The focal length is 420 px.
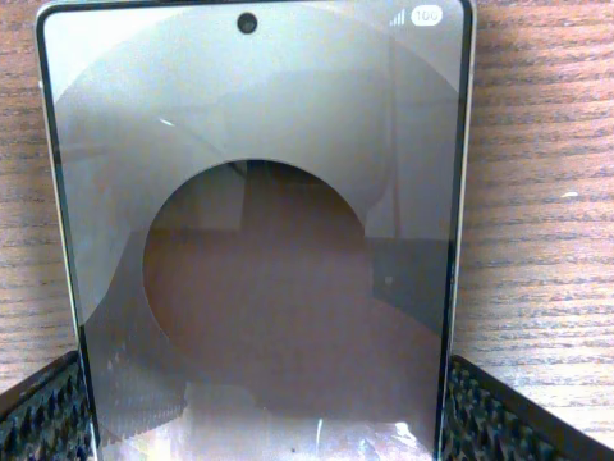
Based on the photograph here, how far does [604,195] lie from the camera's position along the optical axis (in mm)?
91

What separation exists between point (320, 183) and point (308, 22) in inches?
1.08

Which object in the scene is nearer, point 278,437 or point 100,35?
point 100,35

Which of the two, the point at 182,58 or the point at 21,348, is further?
the point at 21,348

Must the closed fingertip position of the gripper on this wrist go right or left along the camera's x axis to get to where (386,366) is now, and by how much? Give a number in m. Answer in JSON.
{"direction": "right", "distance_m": 0.025}

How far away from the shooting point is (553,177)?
0.09 m

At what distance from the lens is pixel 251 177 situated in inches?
2.99

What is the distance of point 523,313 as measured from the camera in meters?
0.10

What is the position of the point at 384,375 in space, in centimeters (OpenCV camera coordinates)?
(1.6, 3.0, 8.7)

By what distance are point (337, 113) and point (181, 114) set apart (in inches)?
1.09

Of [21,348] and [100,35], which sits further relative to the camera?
[21,348]

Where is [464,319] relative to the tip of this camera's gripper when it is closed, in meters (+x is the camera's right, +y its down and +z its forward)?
(0.043, -0.014, 0.001)

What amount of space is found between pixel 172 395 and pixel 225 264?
0.103ft

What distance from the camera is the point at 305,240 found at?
0.08m

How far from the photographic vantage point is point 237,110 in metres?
0.07

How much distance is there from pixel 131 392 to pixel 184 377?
0.040 ft

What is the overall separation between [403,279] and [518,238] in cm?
2.9

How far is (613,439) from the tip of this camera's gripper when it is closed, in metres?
0.08

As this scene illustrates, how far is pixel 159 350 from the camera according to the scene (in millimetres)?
83

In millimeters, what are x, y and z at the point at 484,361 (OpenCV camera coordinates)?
(40, 30, 98)

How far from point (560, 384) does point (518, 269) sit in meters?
0.03

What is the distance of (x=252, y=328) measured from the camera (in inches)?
3.29

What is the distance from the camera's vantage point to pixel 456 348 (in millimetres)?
97

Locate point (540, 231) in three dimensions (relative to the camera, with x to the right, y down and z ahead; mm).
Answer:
(49, 0, 92)
